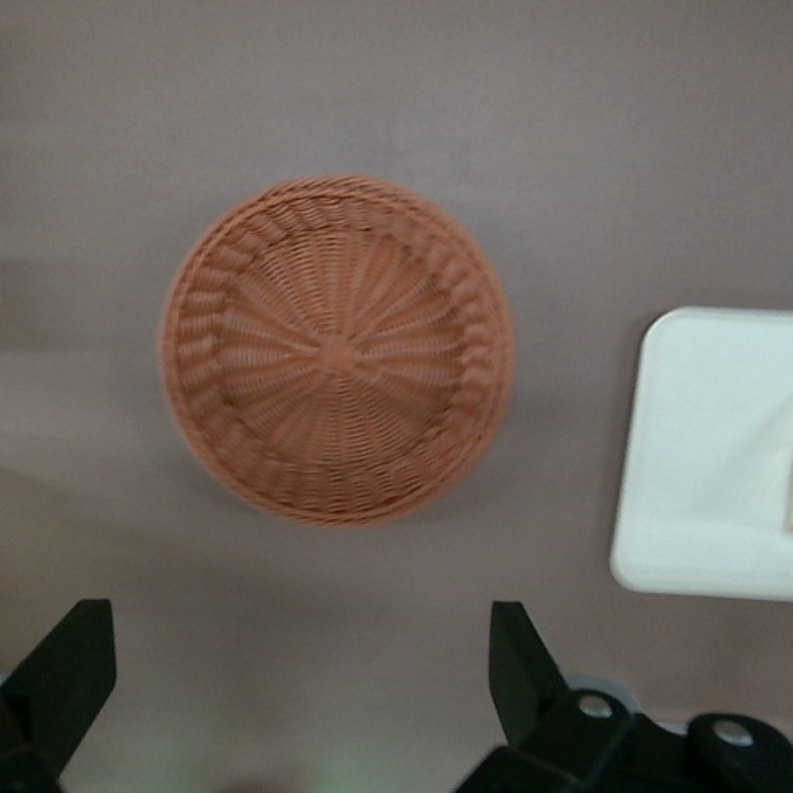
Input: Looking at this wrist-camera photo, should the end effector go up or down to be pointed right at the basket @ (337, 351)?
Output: Up.
